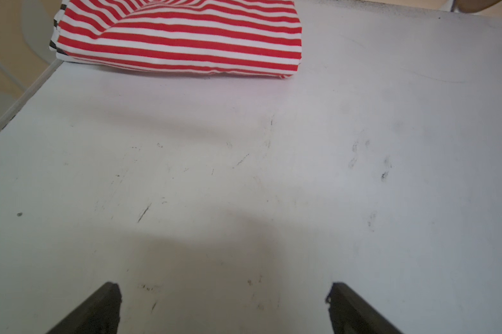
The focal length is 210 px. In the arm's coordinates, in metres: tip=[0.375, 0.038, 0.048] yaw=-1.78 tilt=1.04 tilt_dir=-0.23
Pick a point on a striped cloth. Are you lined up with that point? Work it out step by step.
Striped cloth: pixel (205, 28)
Where the gripper would land, going straight down: (221, 304)
Error right in the image ~ -0.017 m
Error up in the image ~ 0.207 m
Image right, in the arm's axes = (cos(yaw), sin(yaw)) = (cos(-1.78), sin(-1.78)) = (-0.208, -0.978)
Image up, in the arm's axes = (-sin(yaw), cos(yaw)) = (0.978, -0.208)
Move = error right * image right + error up * image up = -0.017 * (-0.208, -0.978) + 0.207 * (0.978, -0.208) = (0.206, -0.026) m
Target = tip + move = (0.375, 0.038) + (0.206, -0.026) = (0.581, 0.012) m
Length of the move = sqrt(0.206**2 + (-0.026)**2) = 0.208 m
Lined up (within 0.02 m)? 0.208 >= 0.02, so no
